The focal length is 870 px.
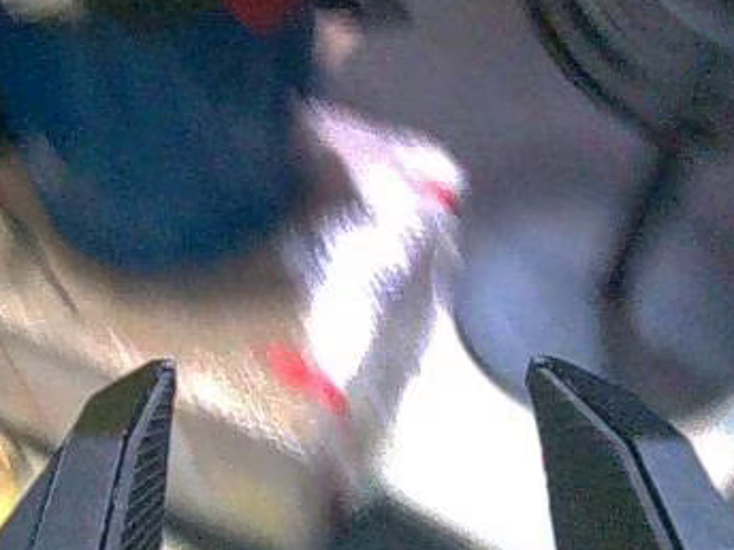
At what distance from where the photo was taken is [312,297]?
60.5cm

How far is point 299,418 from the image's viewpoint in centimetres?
55.0

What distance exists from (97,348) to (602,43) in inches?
15.37

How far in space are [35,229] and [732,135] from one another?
486mm

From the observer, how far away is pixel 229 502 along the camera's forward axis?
655 millimetres

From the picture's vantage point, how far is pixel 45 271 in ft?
1.953

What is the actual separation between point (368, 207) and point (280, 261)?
3.59 inches

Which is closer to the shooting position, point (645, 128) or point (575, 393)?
point (575, 393)

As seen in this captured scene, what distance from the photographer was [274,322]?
0.588 meters

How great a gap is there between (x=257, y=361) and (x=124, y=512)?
493 mm

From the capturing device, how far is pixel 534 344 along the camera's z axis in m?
0.835

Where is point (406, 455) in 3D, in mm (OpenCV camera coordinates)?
(34, 161, 777)

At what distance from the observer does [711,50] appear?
55.8 cm

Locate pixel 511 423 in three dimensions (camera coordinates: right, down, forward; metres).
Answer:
(0.129, 0.135, 0.802)

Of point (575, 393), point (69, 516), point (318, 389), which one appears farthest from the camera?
point (318, 389)

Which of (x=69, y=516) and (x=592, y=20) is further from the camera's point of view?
(x=592, y=20)

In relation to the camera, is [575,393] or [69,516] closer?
[69,516]

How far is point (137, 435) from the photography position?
0.294ft

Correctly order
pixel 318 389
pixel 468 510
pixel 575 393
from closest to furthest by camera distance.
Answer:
pixel 575 393 < pixel 318 389 < pixel 468 510

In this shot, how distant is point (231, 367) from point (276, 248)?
106mm

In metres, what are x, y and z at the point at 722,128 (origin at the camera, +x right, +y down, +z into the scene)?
(0.226, -0.094, 0.579)

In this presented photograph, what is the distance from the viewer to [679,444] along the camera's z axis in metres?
0.091

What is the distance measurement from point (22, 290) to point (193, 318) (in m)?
0.125
